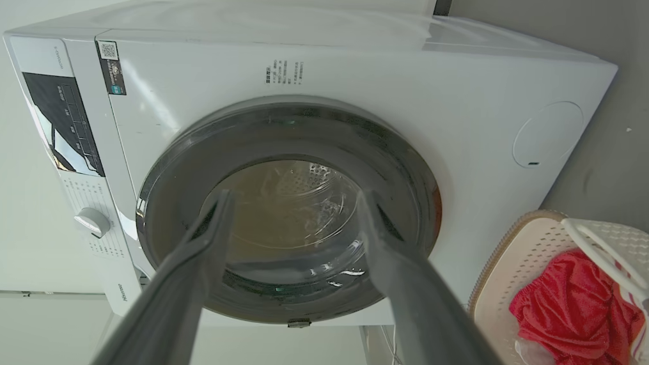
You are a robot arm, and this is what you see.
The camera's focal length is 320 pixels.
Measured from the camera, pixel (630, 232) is 42.6 cm away.
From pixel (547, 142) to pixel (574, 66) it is 11.8 cm.
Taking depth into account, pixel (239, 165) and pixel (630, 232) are 52.0 cm apart.
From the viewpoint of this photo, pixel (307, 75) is 40.4 cm away.
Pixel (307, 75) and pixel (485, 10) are 63.4 cm apart.
